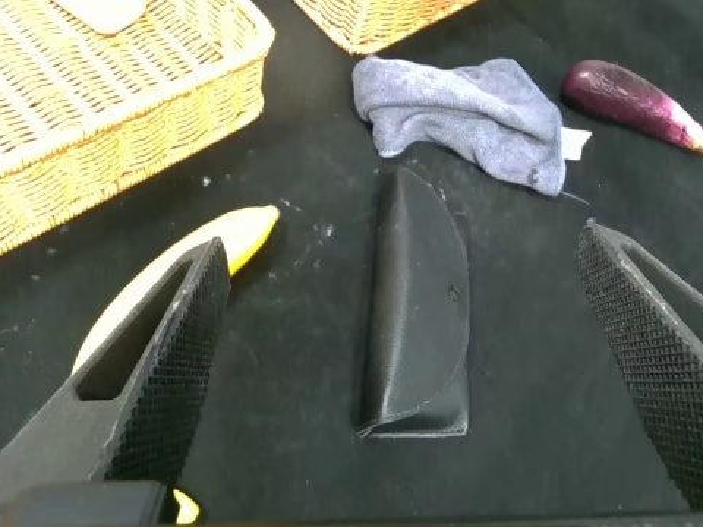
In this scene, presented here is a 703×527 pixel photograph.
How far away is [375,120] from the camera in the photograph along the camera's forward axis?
1.185ft

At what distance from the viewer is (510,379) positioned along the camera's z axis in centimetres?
31.9

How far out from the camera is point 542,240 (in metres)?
0.377

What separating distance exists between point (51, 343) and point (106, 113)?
12.9 centimetres

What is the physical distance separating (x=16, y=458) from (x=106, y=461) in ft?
0.041

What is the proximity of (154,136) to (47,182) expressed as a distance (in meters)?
0.065

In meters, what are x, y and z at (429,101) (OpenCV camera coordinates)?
(0.060, -0.124, 0.359)

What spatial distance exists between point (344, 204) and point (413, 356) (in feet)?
0.422

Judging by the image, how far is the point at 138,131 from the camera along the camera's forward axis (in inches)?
11.13

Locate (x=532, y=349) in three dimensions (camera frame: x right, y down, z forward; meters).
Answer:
(0.129, 0.061, 0.333)

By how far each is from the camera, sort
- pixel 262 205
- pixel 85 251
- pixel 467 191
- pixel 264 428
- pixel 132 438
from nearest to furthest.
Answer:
1. pixel 132 438
2. pixel 264 428
3. pixel 85 251
4. pixel 262 205
5. pixel 467 191

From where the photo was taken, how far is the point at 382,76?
14.07 inches

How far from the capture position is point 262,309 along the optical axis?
29.9 cm

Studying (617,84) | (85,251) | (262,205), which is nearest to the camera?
(85,251)

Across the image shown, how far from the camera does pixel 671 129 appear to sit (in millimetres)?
446

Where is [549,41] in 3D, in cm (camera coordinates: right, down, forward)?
(21.0, -23.4, 49.0)

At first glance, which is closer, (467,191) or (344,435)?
(344,435)

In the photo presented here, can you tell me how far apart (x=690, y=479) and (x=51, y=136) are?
286 millimetres

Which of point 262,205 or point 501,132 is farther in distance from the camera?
point 501,132

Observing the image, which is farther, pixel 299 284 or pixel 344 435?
pixel 299 284

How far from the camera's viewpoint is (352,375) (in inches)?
11.59

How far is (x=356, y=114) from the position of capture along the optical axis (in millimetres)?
385

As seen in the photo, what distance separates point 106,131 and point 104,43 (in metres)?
0.133
